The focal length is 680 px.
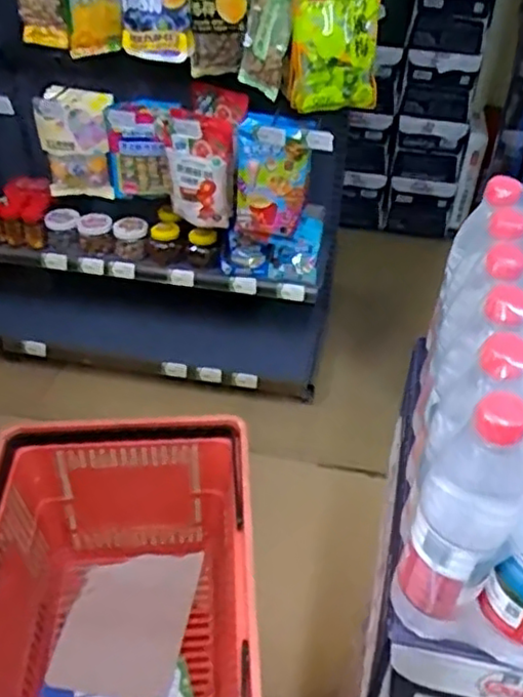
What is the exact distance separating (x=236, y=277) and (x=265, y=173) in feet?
1.26

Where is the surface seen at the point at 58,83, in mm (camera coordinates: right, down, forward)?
(-471, -619, 1584)

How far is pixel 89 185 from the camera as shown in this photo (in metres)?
1.75

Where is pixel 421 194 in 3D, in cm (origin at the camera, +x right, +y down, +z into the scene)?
(64.4, -61.8, 267.2)

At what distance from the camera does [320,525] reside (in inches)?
74.02

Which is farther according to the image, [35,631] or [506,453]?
[35,631]

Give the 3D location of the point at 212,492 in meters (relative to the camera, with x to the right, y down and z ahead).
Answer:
(-0.072, 0.214, 1.038)

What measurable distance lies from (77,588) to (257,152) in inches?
37.21

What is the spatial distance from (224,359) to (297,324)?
0.918ft

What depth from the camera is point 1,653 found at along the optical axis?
89.6cm

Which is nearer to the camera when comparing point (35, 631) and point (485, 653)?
point (485, 653)

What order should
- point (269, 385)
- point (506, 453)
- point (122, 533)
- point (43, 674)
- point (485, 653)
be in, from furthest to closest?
point (269, 385), point (122, 533), point (43, 674), point (485, 653), point (506, 453)

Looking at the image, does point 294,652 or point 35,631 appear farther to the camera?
point 294,652

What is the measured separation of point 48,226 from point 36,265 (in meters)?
0.14

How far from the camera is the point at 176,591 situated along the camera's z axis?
1.04m

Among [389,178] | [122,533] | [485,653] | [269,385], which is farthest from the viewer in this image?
[389,178]

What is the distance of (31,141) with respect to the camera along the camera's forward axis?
5.528 ft

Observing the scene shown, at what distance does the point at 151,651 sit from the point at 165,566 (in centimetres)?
13.8

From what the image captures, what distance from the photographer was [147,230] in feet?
5.97

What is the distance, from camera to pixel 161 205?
1834 millimetres

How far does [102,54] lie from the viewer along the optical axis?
4.966ft

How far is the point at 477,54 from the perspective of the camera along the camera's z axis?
2255 mm

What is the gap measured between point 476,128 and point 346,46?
1369 millimetres
